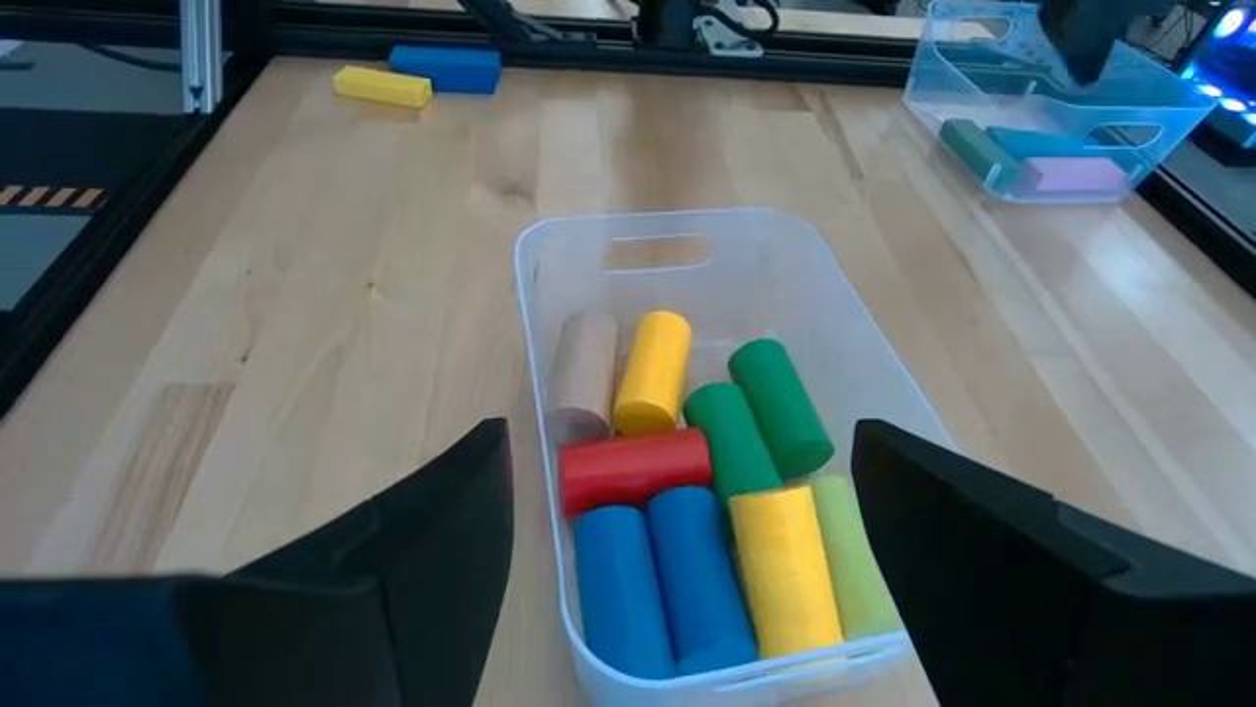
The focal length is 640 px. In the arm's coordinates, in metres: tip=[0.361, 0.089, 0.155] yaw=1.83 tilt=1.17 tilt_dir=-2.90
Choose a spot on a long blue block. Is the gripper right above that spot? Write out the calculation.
Long blue block: pixel (709, 619)
Spot straight below the gripper: (648, 663)
Gap right in the image ≈ 0.024 m
Gap up in the image ≈ 0.027 m
Image right, in the arm's axes = (cos(yaw), sin(yaw)) = (cos(1.83), sin(1.83)) = (-0.256, 0.967)
Image up, in the arm's axes = (-sin(yaw), cos(yaw)) = (-0.967, -0.256)
Move = gap right × image right + gap up × image up = 0.024 × (-0.256, 0.967) + 0.027 × (-0.967, -0.256) = (-0.032, 0.016) m
Target = tip + move = (0.361, 0.089) + (-0.032, 0.016) = (0.329, 0.105) m
Distance to move = √((-0.032)² + 0.016²) = 0.036 m
Lined up (within 0.02 m)? 0.036 ≥ 0.02, so no
